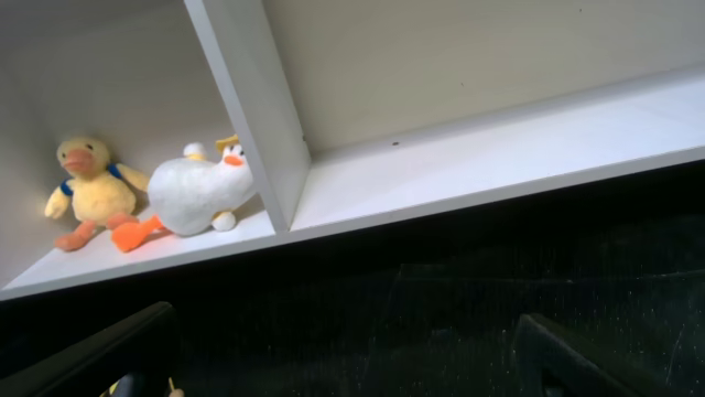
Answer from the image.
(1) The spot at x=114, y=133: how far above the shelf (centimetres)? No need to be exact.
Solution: It's 9 cm up.
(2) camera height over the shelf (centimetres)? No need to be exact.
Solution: The camera is at 16 cm.
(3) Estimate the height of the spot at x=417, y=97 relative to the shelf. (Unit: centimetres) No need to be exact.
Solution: It's 4 cm up.
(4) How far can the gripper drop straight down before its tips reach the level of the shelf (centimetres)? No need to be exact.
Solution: The tips are 9 cm up.
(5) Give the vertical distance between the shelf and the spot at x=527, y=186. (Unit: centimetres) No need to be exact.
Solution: It's 0 cm up.
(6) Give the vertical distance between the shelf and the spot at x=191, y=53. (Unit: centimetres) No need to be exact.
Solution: Its height is 16 cm.
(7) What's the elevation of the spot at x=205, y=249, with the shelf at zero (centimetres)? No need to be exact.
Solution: It's 0 cm up.
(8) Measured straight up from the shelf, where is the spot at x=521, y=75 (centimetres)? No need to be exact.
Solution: It's 4 cm up.
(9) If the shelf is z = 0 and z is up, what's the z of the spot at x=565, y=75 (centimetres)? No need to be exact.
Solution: It's 2 cm up.
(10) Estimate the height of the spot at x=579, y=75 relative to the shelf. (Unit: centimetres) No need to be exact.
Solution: Its height is 2 cm.
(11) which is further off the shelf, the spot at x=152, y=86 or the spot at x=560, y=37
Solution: The spot at x=152, y=86 is higher.
